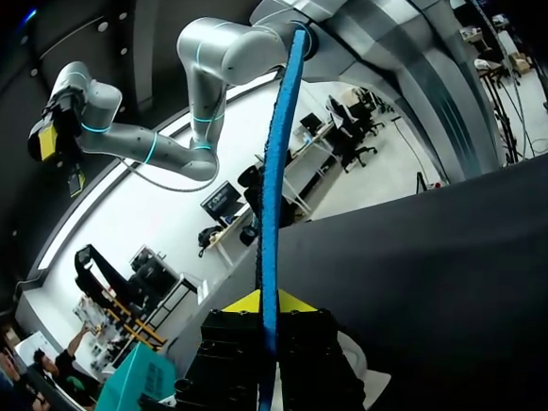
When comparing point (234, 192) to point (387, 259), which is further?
point (234, 192)

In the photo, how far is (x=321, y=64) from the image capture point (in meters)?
0.431

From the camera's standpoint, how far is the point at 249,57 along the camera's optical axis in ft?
0.863

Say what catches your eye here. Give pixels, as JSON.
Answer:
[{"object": "insole", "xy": [273, 219]}]

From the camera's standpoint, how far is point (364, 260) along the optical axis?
0.304 meters

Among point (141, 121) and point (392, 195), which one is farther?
point (141, 121)

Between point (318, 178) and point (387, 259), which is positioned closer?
point (387, 259)

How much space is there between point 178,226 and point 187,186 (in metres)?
0.664

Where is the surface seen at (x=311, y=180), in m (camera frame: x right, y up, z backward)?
(0.776, 0.517, -4.039)

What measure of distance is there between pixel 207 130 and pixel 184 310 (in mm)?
2953

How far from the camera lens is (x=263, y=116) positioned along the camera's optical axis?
3895 mm

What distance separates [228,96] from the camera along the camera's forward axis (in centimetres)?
330.0

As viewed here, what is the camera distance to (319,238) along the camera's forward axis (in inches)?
19.31

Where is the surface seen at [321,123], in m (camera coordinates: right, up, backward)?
(1.079, 1.894, -4.205)

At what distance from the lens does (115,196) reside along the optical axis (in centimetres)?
241.6

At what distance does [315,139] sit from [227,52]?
3659 millimetres

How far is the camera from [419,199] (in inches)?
11.71

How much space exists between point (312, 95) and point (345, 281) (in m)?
4.970
